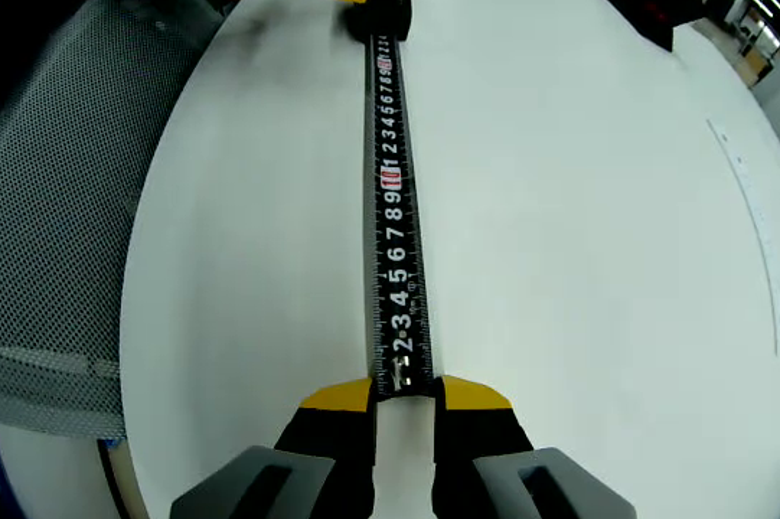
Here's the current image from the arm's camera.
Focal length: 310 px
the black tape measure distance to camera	11.0cm
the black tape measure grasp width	2.4cm
